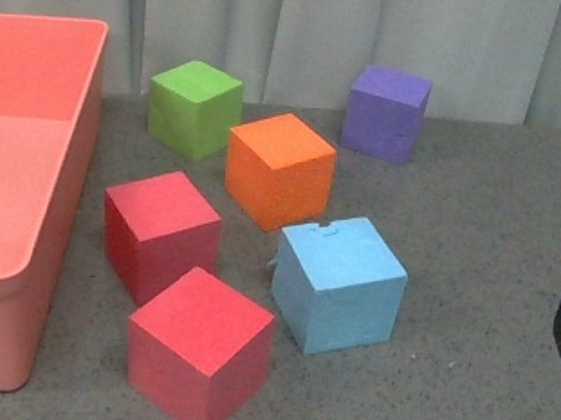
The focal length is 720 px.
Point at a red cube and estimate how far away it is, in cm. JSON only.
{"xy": [202, 337], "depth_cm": 38.8}
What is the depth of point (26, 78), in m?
0.661
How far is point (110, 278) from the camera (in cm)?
51.1
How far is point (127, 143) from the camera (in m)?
0.666
